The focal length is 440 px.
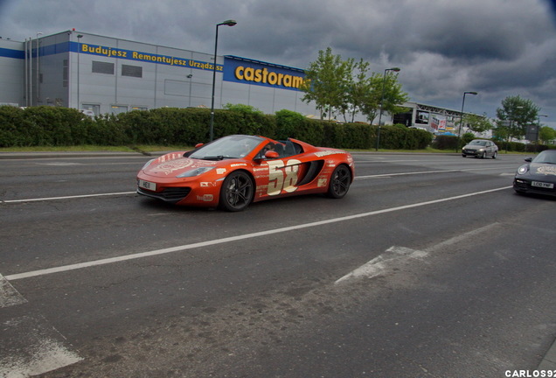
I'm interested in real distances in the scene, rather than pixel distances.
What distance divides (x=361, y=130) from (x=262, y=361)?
34.0 metres

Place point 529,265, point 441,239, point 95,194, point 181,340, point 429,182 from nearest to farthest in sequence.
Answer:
point 181,340 < point 529,265 < point 441,239 < point 95,194 < point 429,182

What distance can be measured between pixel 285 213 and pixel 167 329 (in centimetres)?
460

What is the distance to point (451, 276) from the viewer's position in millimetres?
5012

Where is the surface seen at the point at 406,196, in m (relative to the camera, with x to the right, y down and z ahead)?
(3.19, 0.19, 10.89)

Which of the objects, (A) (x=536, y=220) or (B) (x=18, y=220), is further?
(A) (x=536, y=220)

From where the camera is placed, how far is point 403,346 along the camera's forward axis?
3326 mm

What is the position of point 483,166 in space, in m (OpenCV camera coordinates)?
(12.47, -1.35, 26.45)

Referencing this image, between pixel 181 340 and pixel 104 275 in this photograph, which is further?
pixel 104 275

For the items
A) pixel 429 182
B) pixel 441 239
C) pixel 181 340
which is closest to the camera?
pixel 181 340

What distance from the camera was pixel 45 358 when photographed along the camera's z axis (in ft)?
9.14

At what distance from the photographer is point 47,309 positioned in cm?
345

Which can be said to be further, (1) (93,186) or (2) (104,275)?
(1) (93,186)

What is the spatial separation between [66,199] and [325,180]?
496 centimetres

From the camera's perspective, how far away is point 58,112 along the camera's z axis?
1798 centimetres

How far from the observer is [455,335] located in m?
3.57

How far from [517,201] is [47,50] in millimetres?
44114

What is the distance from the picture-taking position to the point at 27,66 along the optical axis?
44.4 meters

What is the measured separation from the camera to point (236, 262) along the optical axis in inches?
193

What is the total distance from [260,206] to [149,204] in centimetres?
198

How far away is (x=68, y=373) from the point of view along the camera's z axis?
2.66 m

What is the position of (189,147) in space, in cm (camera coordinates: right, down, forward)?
(-466, -218, 2292)

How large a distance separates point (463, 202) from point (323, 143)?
21548 mm
